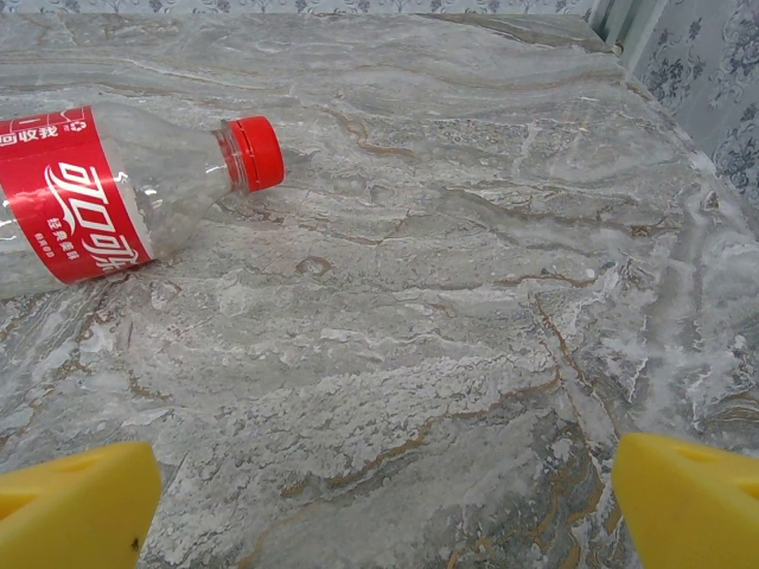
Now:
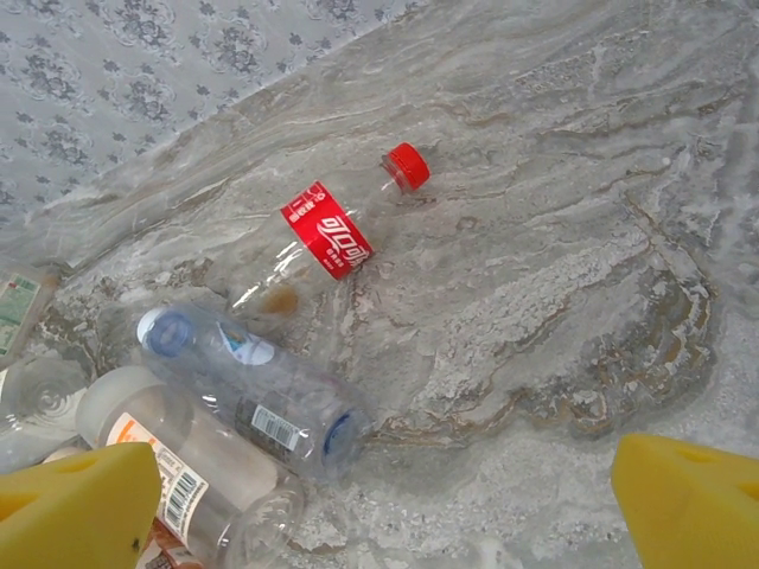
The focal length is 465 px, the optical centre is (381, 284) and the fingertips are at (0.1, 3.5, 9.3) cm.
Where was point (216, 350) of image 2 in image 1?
out of view
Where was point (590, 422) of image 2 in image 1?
out of view
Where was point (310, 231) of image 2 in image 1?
[28, 174]
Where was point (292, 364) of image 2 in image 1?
out of view
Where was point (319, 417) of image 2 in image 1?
out of view
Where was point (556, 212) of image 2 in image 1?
[442, 292]
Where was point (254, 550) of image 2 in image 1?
out of view
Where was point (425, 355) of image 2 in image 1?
[162, 460]
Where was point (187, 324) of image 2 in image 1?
out of view
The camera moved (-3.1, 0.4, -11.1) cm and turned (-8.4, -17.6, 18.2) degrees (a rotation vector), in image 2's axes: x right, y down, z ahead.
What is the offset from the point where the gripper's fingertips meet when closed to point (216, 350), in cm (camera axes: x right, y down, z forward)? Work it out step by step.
Same point in image 1: out of view, so can't triangulate
Depth ≈ 28.0 cm
Right of the camera = (x - centre x) × depth / focal length = (216 - 381) × 28.0 / 465 = -9.9 cm
Down from the camera = (y - centre y) × depth / focal length = (350 - 284) × 28.0 / 465 = 4.0 cm
From the fingertips = (right, down, depth) - fingertips = (-9.9, 4.0, 28.0) - (0.1, 3.5, 9.3) = (-10.0, 0.5, 18.7) cm
Would the fingertips close on that exact spot? no
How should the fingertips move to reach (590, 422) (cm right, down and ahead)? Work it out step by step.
Same point in image 1: out of view, so can't triangulate
Depth ≈ 22.9 cm
Right of the camera = (x - centre x) × depth / focal length = (590 - 381) × 22.9 / 465 = 10.3 cm
Down from the camera = (y - centre y) × depth / focal length = (422 - 284) × 22.9 / 465 = 6.8 cm
From the fingertips = (right, down, depth) - fingertips = (10.3, 6.8, 22.9) - (0.1, 3.5, 9.3) = (10.2, 3.3, 13.6) cm
Would the fingertips close on that exact spot? no
